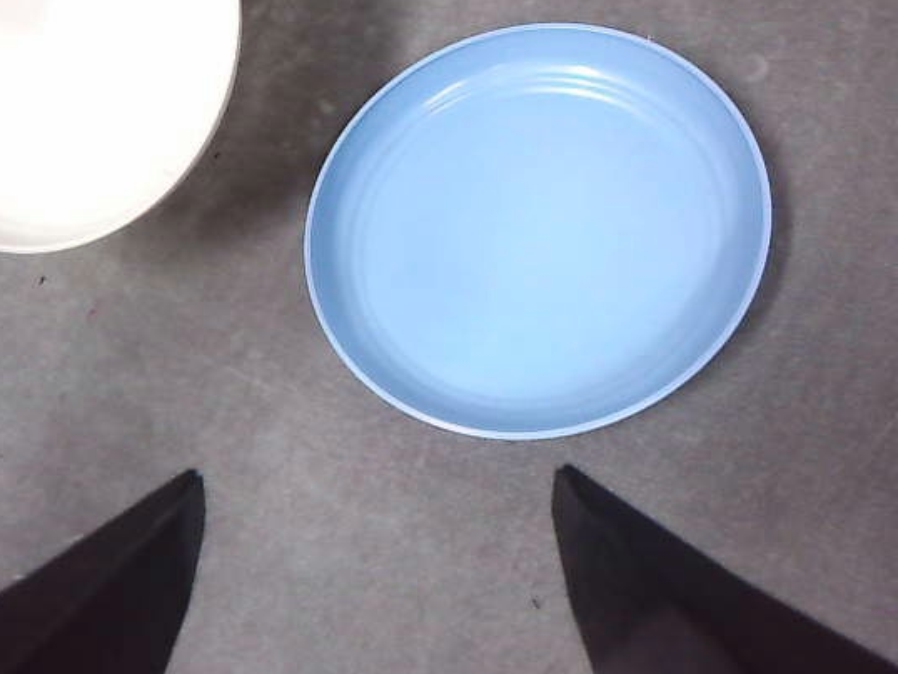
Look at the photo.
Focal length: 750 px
Relative to the camera, the blue plate located at (539, 234) sits at a depth of 0.35 metres.
The blue plate located at (539, 234) has a width of 0.20 metres.
The distance between the lens and the white plate located at (39, 74) is 0.37 metres.
